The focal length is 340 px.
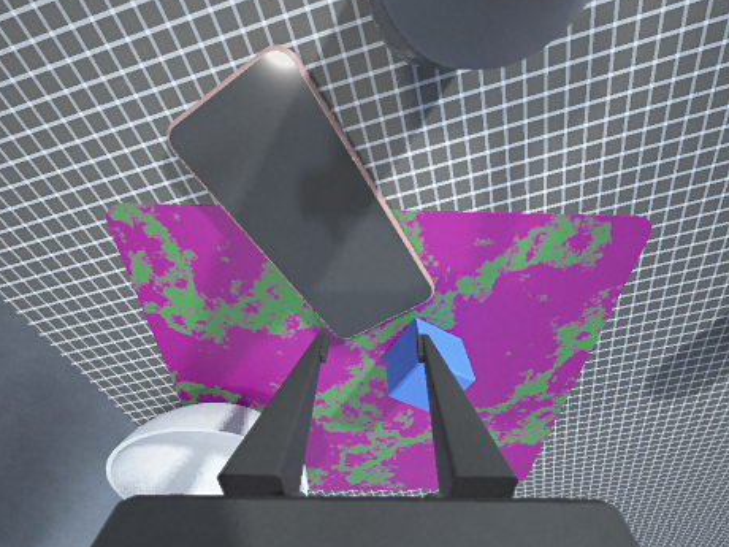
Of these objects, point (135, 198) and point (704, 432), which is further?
point (704, 432)

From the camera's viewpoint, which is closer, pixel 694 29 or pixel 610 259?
pixel 694 29

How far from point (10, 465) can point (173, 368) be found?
1.81 meters

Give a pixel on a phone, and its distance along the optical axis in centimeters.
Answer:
[301,194], 17.6 centimeters

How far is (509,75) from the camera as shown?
0.16 metres

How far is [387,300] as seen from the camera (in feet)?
0.69

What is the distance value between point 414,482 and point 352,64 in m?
0.36

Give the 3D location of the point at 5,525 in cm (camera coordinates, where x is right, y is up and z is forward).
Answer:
(-168.5, -118.8, 162.9)

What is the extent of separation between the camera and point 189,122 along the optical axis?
6.29 inches

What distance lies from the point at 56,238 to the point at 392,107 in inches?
7.91

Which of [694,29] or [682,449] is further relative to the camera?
[682,449]

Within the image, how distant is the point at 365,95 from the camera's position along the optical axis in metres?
0.16

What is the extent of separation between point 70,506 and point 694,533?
86.28 inches

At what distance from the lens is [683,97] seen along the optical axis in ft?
0.53

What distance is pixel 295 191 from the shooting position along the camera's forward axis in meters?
0.18

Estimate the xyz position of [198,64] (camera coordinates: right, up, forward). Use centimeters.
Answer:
(-7.3, 9.3, 15.6)

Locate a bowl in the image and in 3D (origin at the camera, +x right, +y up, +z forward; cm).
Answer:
(181, 451), at (-15.4, -15.1, 29.0)

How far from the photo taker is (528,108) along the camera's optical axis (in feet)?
0.54

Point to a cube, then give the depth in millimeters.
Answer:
[411, 373], 201 millimeters

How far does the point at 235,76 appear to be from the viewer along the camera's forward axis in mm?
150
